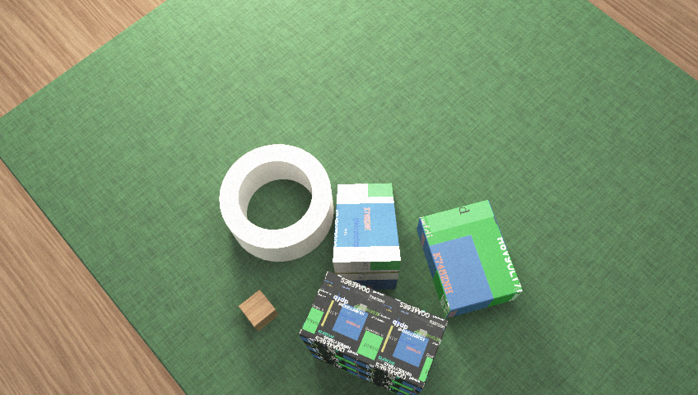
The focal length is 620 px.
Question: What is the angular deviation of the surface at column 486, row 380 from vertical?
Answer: approx. 90°

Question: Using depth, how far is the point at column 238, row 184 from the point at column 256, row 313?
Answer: approx. 5.2 inches

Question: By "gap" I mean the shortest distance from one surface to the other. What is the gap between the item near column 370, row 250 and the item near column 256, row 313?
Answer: approx. 2.6 inches

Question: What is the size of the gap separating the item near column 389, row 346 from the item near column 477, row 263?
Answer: approx. 1.2 inches

